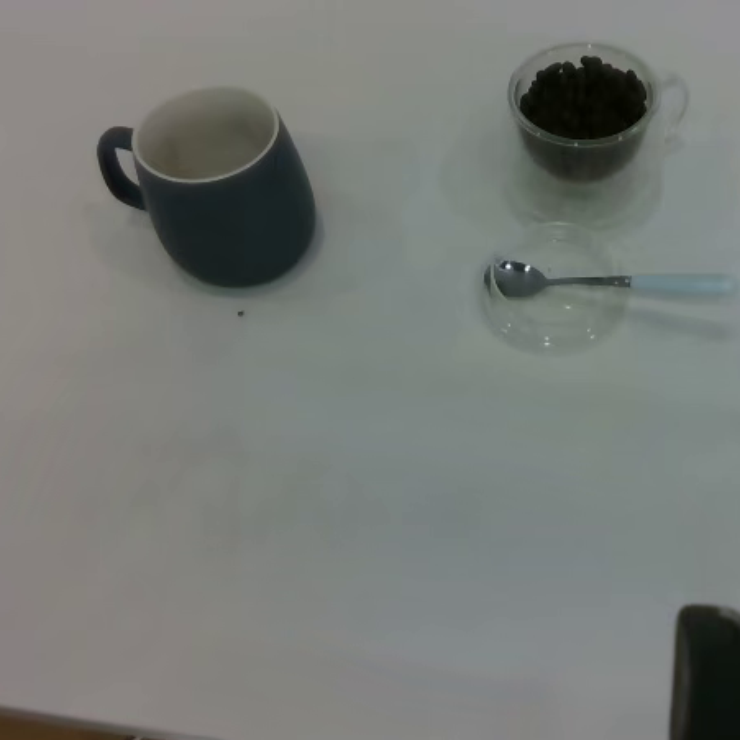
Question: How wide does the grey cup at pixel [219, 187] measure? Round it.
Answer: approximately 0.09 m

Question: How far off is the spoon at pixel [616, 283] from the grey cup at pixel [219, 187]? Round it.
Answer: approximately 0.23 m

